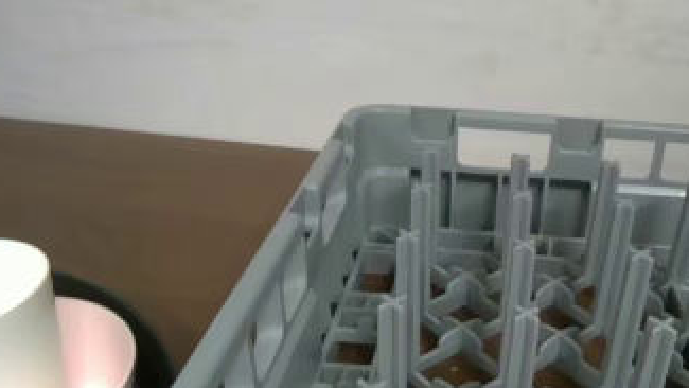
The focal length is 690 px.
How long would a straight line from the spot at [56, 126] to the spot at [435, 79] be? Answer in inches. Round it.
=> Approximately 15in.
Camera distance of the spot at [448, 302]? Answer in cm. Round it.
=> The depth is 41cm.
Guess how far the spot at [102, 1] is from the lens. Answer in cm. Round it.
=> The camera is 67cm from the spot at [102, 1].
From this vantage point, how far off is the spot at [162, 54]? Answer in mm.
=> 676mm.
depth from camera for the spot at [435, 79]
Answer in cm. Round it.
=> It's roughly 61cm from the lens.
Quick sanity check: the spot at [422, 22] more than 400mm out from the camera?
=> Yes.
